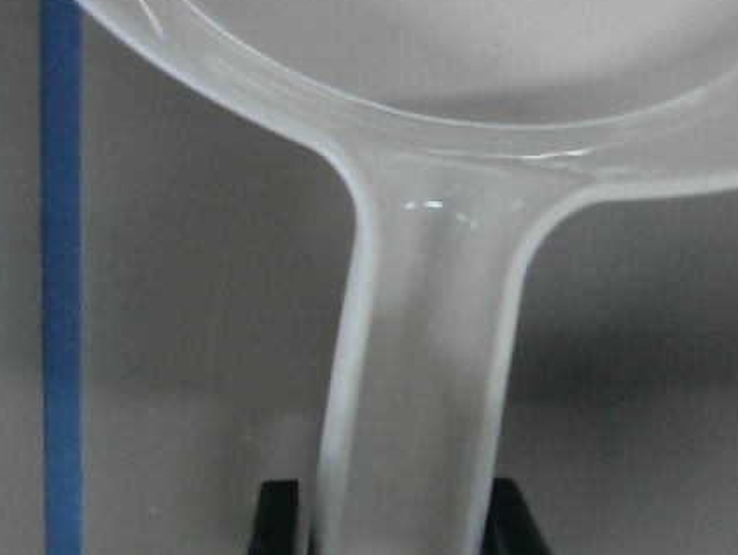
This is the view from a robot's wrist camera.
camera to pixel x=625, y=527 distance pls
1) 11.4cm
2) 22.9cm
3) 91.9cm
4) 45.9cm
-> 2) 22.9cm
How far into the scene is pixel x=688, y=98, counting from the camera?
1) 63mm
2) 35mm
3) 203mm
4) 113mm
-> 3) 203mm
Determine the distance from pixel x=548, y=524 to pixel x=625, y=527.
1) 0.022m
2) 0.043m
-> 1) 0.022m
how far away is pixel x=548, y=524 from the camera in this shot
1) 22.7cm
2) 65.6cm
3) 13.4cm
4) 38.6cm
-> 1) 22.7cm
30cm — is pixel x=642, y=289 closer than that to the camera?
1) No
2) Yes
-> 2) Yes
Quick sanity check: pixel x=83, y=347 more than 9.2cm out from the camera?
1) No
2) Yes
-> 2) Yes
